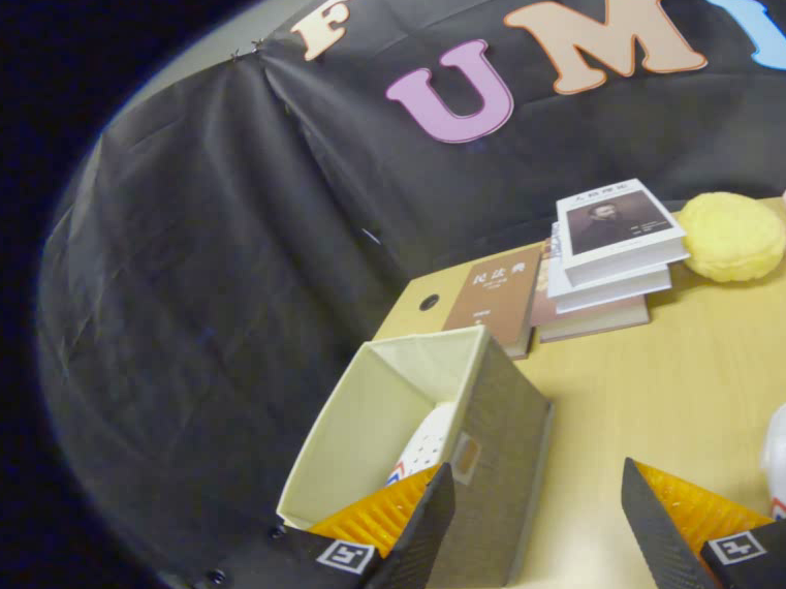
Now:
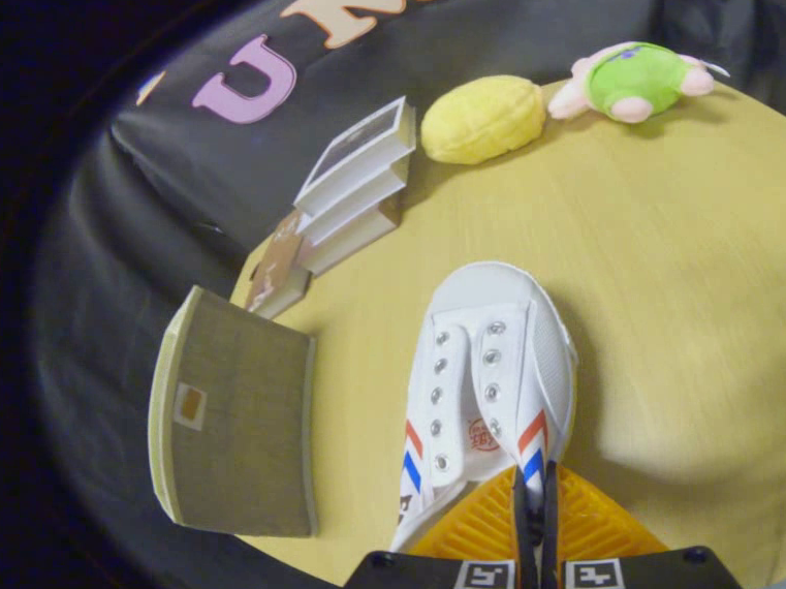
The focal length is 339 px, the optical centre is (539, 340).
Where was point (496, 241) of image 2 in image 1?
[756, 364]
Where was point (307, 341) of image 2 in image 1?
[548, 406]
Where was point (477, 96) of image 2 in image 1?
[748, 224]
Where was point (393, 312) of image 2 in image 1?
[659, 404]
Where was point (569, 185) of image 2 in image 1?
out of view
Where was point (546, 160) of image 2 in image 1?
[785, 297]
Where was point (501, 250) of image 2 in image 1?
[761, 373]
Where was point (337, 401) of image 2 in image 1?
[585, 472]
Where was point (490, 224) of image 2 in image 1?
[749, 347]
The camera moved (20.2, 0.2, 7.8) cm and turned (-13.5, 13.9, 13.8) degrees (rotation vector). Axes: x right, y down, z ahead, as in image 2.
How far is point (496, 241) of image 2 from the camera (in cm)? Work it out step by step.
In image 1: (756, 364)
Lens distortion: too large to triangulate
Estimated depth: about 31.1 cm
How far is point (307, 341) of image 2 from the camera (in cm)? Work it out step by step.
In image 1: (548, 406)
Lens distortion: too large to triangulate
Estimated depth: about 34.6 cm
